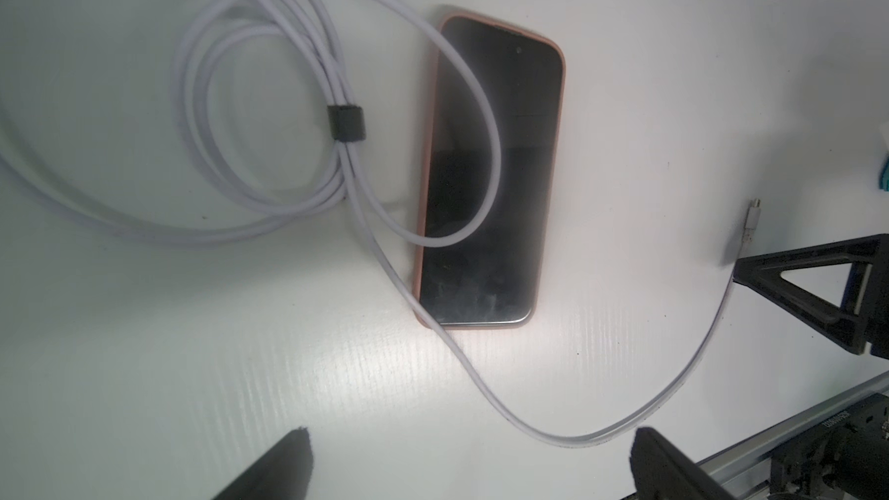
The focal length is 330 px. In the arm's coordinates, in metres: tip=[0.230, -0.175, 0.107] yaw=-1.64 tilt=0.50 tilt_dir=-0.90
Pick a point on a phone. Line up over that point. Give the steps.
Phone: pixel (476, 278)
Where the gripper would land: (405, 328)
Offset right in the picture ≈ 0.037 m
Offset up in the picture ≈ 0.026 m
Picture right, in the arm's axes = (cos(yaw), sin(yaw)) = (cos(-1.64), sin(-1.64)) = (-0.069, -0.998)
Picture up, in the arm's axes = (-sin(yaw), cos(yaw)) = (0.998, -0.069)
Move = offset right × picture right + offset up × picture up = 0.037 × (-0.069, -0.998) + 0.026 × (0.998, -0.069) = (0.023, -0.039) m
New position = tip + move = (0.230, -0.175) + (0.023, -0.039) = (0.253, -0.214) m
Length of the move = √(0.023² + (-0.039)²) = 0.045 m
Lined up before moving (within 0.02 m)? 0.045 ≥ 0.02, so no
